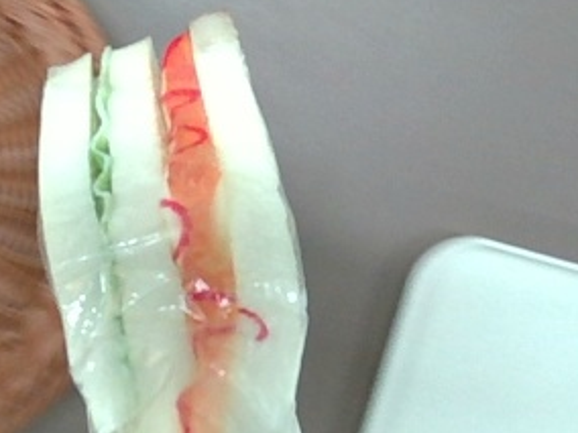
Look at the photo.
What distance is the point at (230, 242) from the camera at?
The point at (230, 242) sits about 15.0 cm away.
What's the camera's distance to the point at (292, 236)?
Roughly 15.6 cm from the viewpoint.
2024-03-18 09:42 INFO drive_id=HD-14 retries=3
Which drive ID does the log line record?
HD-14
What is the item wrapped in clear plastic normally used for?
It looks like a sandwich, which is normally eaten as a meal or snack.
the depth at the point at (27, 163)?
That's 39.8 cm.
What's the range from the camera to the sandwich seen at (171, 312)?
Somewhere near 14.4 cm.
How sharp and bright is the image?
The image is somewhat soft and blurry, with bright light that washes out the white areas.
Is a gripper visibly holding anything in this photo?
No gripper fingers are visible, so nothing can be seen being held by one.
